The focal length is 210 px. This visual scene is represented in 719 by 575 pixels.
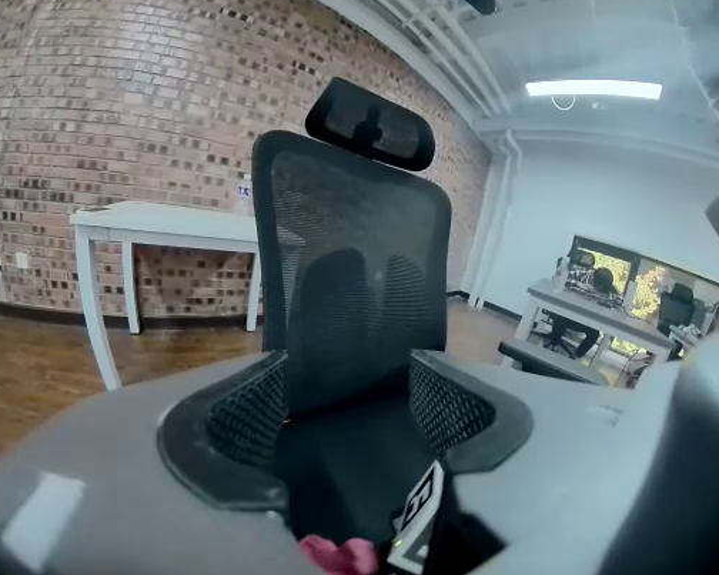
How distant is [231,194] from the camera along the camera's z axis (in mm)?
1021

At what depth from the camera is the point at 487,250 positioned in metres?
2.791

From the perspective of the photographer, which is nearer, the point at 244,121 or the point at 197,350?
the point at 244,121

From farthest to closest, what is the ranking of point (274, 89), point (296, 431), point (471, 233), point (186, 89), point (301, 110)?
point (471, 233) → point (301, 110) → point (274, 89) → point (186, 89) → point (296, 431)

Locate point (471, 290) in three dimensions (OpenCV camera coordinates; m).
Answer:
(1.717, 0.081, 3.154)

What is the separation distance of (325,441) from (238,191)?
1.073 m

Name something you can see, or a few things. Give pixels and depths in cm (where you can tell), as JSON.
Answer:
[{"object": "mesh backrest", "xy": [345, 277]}, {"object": "white table", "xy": [161, 226], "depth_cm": 50.7}, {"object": "brick wall", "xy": [74, 93]}]

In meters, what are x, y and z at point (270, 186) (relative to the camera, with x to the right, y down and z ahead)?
(-0.155, -0.173, 0.327)

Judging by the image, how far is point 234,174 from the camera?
38.68 inches

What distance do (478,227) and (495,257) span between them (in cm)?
54.5

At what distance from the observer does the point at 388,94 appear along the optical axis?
1.314 m

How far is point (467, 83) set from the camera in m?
1.513

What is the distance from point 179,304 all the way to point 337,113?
134.3cm

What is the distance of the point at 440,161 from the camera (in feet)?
6.489

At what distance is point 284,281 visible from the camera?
34.6 cm

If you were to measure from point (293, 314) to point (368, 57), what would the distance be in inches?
75.24

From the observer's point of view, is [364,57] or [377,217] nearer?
[377,217]

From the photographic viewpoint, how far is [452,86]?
166.3cm
